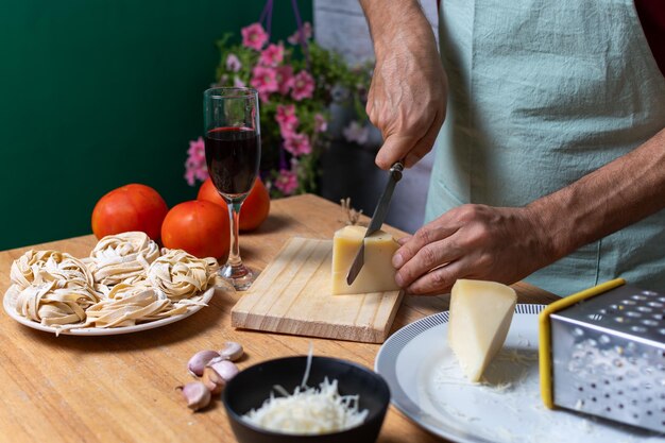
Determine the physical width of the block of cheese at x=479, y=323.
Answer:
About 0.05 m.
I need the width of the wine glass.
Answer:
About 0.05 m.
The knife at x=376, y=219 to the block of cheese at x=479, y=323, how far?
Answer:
About 0.21 m.
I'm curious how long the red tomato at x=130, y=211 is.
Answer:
About 0.08 m.
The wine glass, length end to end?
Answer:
About 0.20 m.
